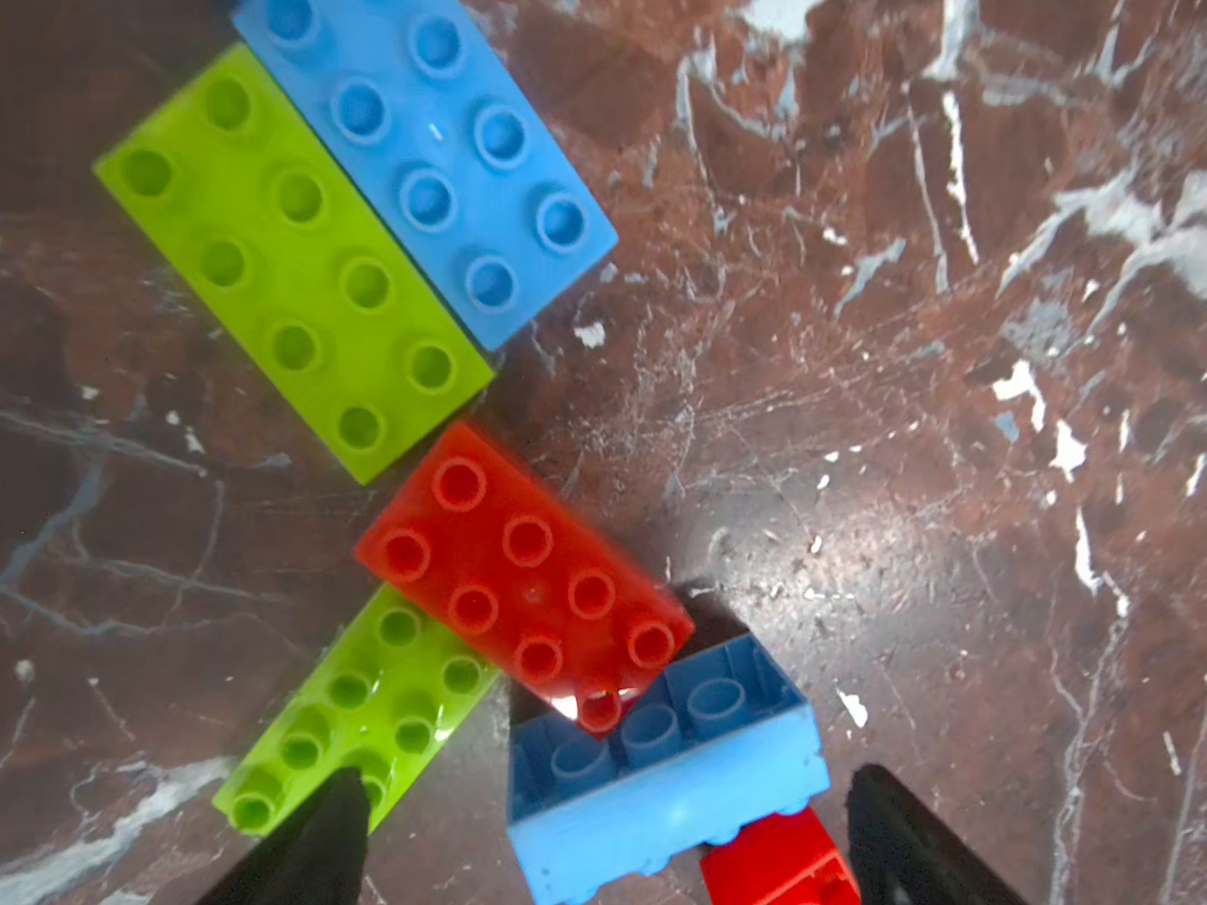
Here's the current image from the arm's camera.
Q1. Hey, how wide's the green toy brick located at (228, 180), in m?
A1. 0.031 m.

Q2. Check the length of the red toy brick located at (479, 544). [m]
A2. 0.062 m.

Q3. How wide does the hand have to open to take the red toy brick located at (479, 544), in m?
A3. 0.032 m.

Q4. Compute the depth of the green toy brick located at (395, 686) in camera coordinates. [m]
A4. 0.124 m.

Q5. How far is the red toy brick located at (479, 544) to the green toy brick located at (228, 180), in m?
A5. 0.071 m.

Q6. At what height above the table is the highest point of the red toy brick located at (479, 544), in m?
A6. 0.024 m.

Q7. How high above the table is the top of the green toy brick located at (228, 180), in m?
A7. 0.024 m.

